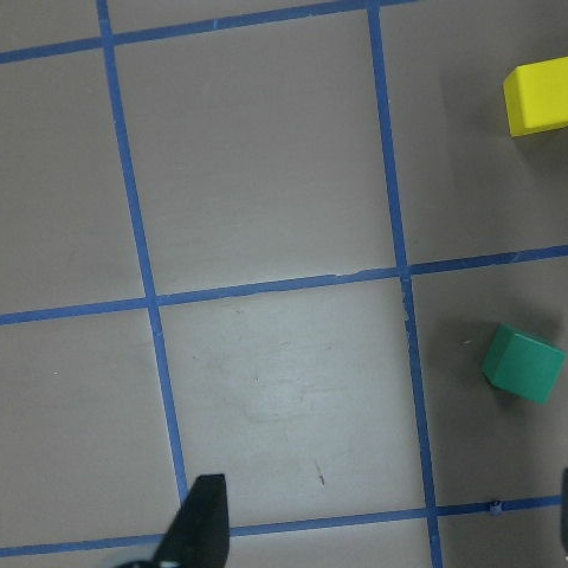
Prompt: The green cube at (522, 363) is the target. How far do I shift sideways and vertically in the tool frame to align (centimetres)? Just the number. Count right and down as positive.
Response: [13.3, 4.2]

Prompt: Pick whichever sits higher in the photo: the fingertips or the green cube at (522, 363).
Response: the green cube at (522, 363)

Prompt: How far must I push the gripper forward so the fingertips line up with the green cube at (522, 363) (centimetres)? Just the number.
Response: 30.1

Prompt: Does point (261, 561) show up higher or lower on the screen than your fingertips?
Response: lower

